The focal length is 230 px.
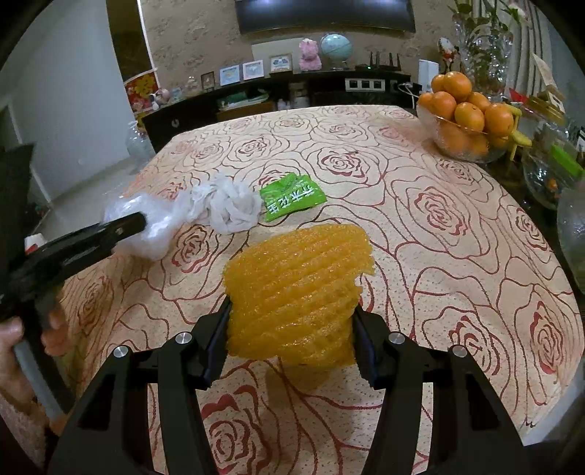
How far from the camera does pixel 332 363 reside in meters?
0.084

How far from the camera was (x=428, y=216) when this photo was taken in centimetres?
19.8

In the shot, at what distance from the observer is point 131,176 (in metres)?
1.498

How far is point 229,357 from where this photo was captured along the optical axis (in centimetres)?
13.3

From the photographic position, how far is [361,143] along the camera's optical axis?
0.327 metres

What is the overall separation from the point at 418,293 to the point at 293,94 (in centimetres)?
145.1

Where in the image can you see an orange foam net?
(296, 292)

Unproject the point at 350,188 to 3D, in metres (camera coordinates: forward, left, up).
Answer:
(0.244, -0.067, 0.058)

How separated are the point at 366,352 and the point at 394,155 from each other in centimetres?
30.0

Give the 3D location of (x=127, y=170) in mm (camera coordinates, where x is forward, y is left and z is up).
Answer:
(1660, 1556, 672)

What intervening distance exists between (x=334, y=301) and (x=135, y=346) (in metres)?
0.167

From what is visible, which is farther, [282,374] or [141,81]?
[141,81]

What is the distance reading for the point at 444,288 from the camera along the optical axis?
5.62 inches

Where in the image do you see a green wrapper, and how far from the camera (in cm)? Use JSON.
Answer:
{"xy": [293, 197], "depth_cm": 21.1}

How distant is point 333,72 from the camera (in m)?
0.978

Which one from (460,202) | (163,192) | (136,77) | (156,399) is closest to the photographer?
(156,399)

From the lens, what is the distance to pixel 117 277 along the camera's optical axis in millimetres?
195

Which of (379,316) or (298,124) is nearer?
(379,316)

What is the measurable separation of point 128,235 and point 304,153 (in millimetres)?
261
